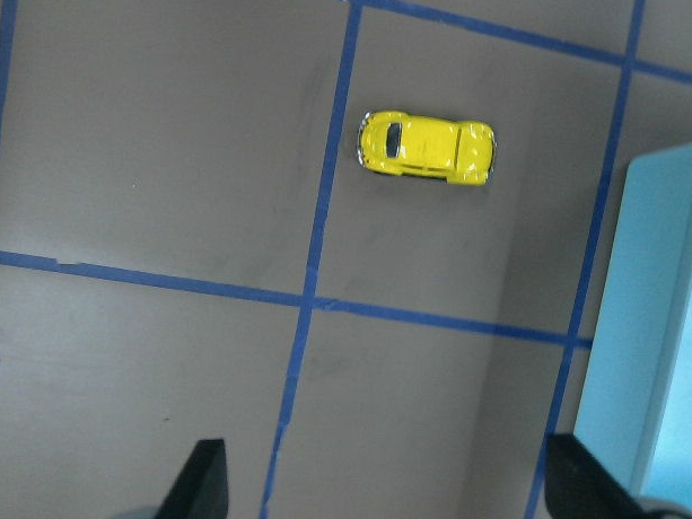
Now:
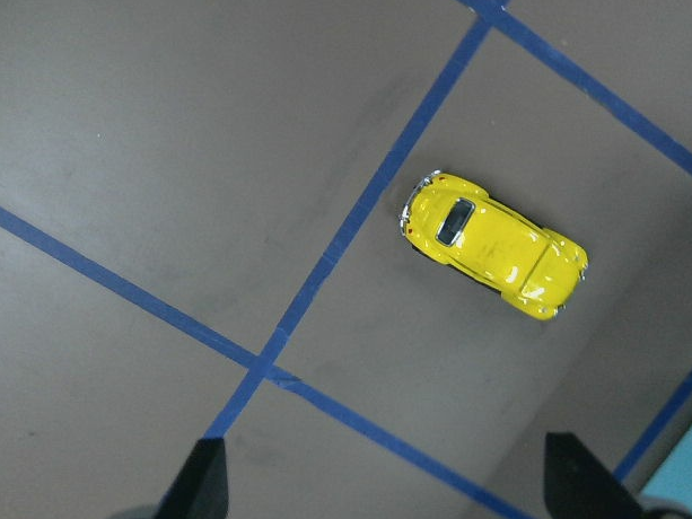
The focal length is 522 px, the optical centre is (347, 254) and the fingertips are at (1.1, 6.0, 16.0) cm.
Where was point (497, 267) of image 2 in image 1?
[433, 158]
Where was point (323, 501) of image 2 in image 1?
[390, 381]
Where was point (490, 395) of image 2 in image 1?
[472, 254]
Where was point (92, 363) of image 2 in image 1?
[189, 349]
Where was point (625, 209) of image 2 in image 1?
[503, 86]
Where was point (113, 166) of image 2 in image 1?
[150, 203]
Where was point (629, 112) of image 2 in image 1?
[476, 23]
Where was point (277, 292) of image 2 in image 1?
[296, 244]
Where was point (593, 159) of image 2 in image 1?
[466, 62]
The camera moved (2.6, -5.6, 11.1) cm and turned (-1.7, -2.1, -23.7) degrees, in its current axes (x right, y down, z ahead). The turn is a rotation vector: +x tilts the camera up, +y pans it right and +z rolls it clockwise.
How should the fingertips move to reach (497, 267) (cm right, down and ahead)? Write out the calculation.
Same point in image 1: (433, 158)
Lens distortion: small
With the camera's turn undone = (433, 158) rotated by (1.7, 2.1, 23.7) degrees = (488, 189)
Shift in y = 189 - 267 = -78 px
Pixels from centre = 189 - 254 = -65 px
Depth = (focal length × move down - pixels from centre × move ahead) / shift = (522 × (-5.6) - (-65) × 11.1) / (-78) = (-2923.2 - (-721.5)) / (-78) = -2201.7 / (-78) = 28.2 cm
Right of the camera = (x - centre x) × depth / focal length = (497 - 347) × 28.2 / 522 = 8.1 cm
Down from the camera = (y - centre y) × depth / focal length = (267 - 254) × 28.2 / 522 = 0.7 cm
From the fingertips = (right, down, depth) - fingertips = (8.1, 0.7, 28.2) - (1.1, 6.0, 16.0) = (7.0, -5.3, 12.2) cm
Between the fingers? no
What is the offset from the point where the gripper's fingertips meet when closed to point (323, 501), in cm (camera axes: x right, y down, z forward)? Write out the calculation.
Same point in image 1: (390, 381)
Lens distortion: small
With the camera's turn undone = (390, 381) rotated by (1.7, 2.1, 23.7) degrees = (357, 376)
Shift in y = 376 - 501 = -125 px
Pixels from centre = 376 - 254 = 122 px
Depth = (focal length × move down - pixels from centre × move ahead) / shift = (522 × (-5.6) - 122 × 11.1) / (-125) = (-2923.2 - 1354.2) / (-125) = -4277.4 / (-125) = 34.2 cm
Right of the camera = (x - centre x) × depth / focal length = (323 - 347) × 34.2 / 522 = -1.6 cm
Down from the camera = (y - centre y) × depth / focal length = (501 - 254) × 34.2 / 522 = 16.2 cm
From the fingertips = (right, down, depth) - fingertips = (-1.6, 16.2, 34.2) - (1.1, 6.0, 16.0) = (-2.7, 10.2, 18.2) cm
Between the fingers? no
